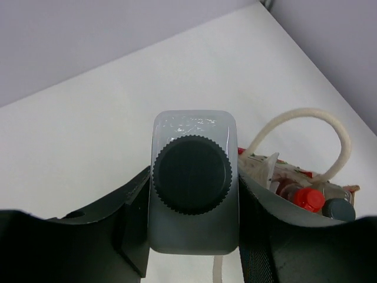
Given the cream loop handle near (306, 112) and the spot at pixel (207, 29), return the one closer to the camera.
the cream loop handle near (306, 112)
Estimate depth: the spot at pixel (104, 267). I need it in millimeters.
approx. 70 millimeters
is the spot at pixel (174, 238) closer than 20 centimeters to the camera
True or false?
true
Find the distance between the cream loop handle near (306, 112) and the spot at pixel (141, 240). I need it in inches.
approx. 8.6 inches
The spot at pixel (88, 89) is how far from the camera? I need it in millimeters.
approx. 524 millimeters
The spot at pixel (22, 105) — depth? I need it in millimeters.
approx. 503 millimeters
